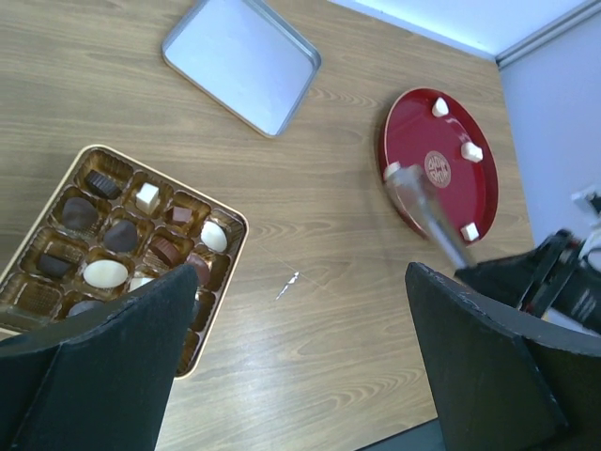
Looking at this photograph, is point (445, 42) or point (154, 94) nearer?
point (154, 94)

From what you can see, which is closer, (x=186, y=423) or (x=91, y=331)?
(x=91, y=331)

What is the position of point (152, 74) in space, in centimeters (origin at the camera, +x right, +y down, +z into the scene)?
(-18.3, -18.6, 44.1)

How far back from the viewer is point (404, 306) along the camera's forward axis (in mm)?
574

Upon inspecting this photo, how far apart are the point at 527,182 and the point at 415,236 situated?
1.443 feet

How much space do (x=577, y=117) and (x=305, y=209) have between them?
675mm

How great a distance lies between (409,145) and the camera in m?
0.646

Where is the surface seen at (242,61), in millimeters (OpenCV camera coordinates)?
(-85, -233, 509)

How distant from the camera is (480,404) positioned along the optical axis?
0.089 metres

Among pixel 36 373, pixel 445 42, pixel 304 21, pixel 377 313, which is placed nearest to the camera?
pixel 36 373

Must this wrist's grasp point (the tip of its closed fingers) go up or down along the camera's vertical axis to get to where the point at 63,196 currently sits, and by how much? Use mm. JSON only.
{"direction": "up", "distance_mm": 46}

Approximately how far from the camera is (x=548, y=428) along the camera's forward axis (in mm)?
67

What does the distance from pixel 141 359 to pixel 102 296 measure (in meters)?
0.295

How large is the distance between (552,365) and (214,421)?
0.415 meters

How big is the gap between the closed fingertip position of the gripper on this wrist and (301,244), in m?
0.353

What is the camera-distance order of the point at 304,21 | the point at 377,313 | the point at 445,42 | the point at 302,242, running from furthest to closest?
the point at 445,42 > the point at 304,21 > the point at 377,313 > the point at 302,242

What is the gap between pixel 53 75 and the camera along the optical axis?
387 mm

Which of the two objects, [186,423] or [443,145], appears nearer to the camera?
[186,423]

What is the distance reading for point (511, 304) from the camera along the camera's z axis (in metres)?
0.385

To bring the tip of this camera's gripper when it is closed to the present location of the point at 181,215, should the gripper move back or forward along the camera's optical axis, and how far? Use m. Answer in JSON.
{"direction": "forward", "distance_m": 0.239}

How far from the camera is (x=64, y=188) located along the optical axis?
32.8 cm

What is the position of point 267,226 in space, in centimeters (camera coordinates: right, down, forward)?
(-4.8, -0.2, 48.0)

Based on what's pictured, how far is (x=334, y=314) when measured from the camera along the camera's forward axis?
1.666 ft

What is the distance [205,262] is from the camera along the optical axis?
0.389m

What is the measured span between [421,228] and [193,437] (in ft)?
1.418

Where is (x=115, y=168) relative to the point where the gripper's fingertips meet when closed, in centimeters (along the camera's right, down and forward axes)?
(-19.1, -7.9, 22.3)

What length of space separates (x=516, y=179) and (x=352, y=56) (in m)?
0.476
